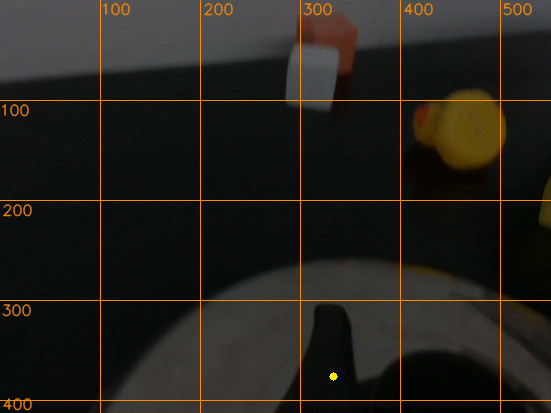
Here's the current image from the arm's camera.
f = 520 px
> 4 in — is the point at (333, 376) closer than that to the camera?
yes
